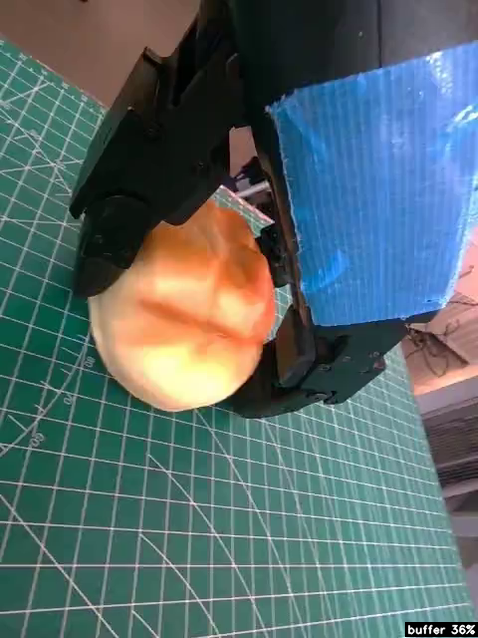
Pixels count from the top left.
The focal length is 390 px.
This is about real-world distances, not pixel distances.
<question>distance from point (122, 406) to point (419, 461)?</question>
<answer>They're about 225 mm apart.</answer>
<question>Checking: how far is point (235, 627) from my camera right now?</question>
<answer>The depth is 130 mm.</answer>
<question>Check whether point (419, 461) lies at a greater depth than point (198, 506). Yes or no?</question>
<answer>Yes.</answer>
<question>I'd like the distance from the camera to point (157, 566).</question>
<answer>122 mm, roughly.</answer>
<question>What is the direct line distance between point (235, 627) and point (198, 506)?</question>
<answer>Approximately 40 mm.</answer>
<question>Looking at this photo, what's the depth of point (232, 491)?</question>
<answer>154 mm or so.</answer>
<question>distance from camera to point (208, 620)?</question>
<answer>Around 125 mm.</answer>
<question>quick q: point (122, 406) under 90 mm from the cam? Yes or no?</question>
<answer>No.</answer>
